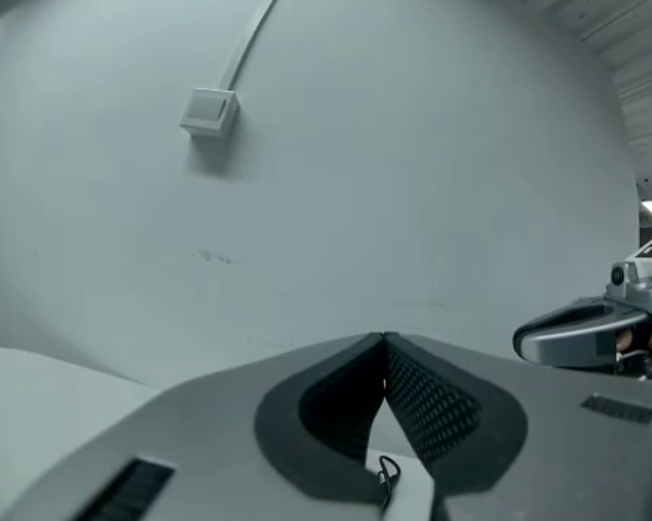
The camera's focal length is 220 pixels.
- farther object (the spot at (307,195) | the spot at (474,381)): the spot at (307,195)
- the spot at (404,45) / the spot at (474,381) distance: 68.4 centimetres
- camera-to-spot at (404,45) distance: 39.0 centimetres
- camera range to the spot at (405,308): 45.5 centimetres
